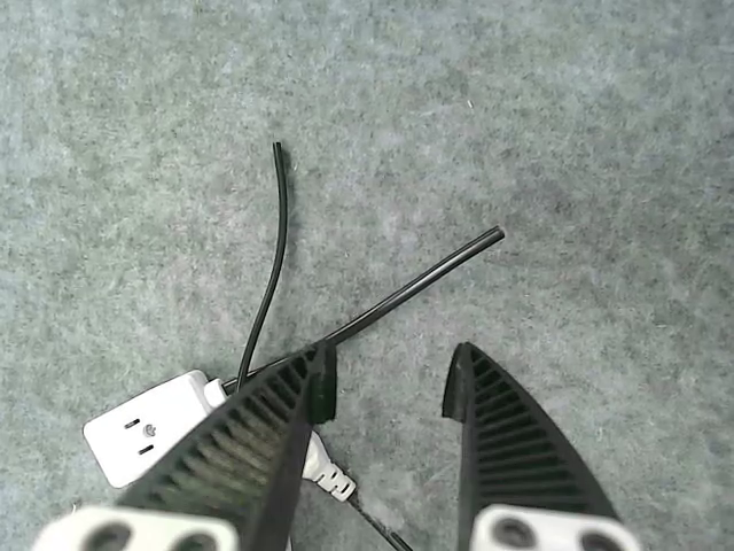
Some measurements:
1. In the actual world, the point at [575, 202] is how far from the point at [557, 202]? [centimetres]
My estimate is 0.6cm.
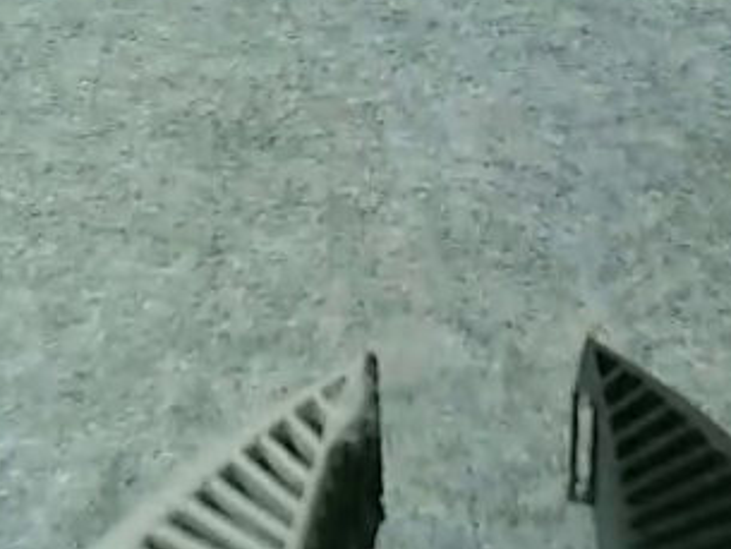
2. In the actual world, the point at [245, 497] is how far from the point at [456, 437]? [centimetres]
My estimate is 12.7cm.
